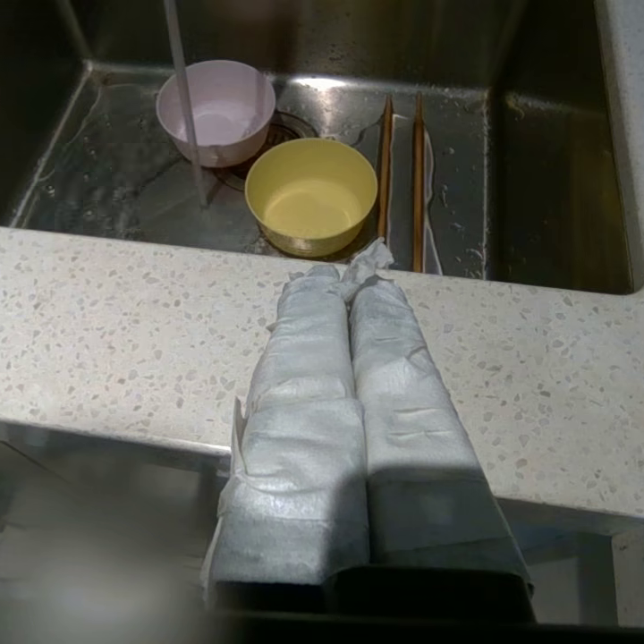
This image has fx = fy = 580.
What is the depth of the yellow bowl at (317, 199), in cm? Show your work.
Physical size ≈ 12.0 cm
Opposite edges: (253, 166), (362, 222)
Apparent size = √((362 - 253)² + (222 - 166)²) = 123 px
Depth = focal length × physical size / apparent size = 580 × 12.0 / 123 = 56.6 cm
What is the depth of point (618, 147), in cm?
32.1
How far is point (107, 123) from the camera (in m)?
0.67
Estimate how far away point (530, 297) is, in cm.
27.1
